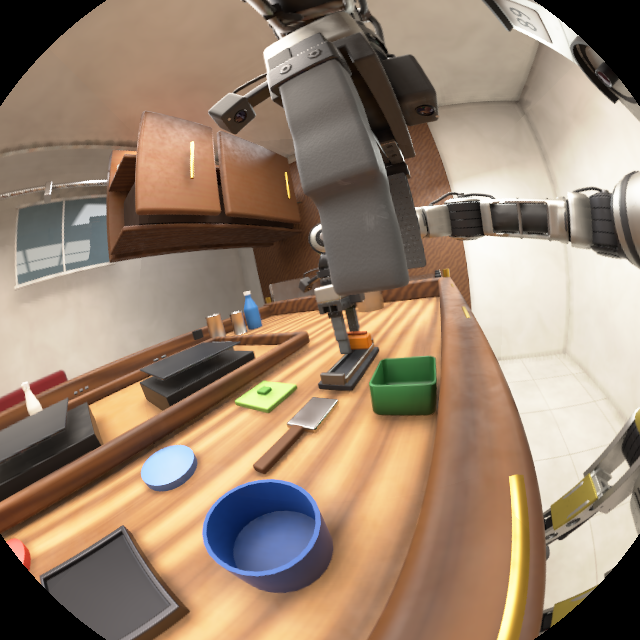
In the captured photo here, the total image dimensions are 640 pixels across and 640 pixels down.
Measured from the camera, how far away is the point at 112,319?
1.563 meters

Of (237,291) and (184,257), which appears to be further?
(237,291)

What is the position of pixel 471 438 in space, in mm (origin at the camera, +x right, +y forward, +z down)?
(83, 97, 65)

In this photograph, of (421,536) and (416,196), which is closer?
(421,536)

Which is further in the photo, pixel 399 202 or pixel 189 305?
pixel 189 305

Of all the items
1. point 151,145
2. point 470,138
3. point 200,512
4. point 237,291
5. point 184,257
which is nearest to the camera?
point 200,512

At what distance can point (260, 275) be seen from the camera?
2881mm

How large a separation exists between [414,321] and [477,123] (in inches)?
92.72

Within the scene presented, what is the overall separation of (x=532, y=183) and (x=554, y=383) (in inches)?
70.18

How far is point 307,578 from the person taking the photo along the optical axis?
77mm

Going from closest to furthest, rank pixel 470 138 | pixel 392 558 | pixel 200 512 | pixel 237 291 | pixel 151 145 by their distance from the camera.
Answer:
pixel 392 558
pixel 200 512
pixel 151 145
pixel 470 138
pixel 237 291

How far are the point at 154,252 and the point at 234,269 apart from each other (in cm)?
168.3

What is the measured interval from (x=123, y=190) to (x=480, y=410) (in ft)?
6.541

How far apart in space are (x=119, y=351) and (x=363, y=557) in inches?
96.49

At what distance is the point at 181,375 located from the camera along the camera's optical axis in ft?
1.307

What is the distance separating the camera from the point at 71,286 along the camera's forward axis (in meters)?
1.183

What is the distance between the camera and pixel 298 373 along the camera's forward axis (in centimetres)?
45.0

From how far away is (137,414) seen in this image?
0.335 metres

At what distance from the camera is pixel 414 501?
0.133 m

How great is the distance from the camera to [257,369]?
451mm

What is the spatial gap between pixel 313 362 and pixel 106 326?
2.209m

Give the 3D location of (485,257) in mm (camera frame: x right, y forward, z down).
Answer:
(1511, 1689, -571)

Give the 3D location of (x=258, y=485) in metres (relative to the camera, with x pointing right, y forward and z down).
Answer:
(-0.046, 0.138, 0.123)
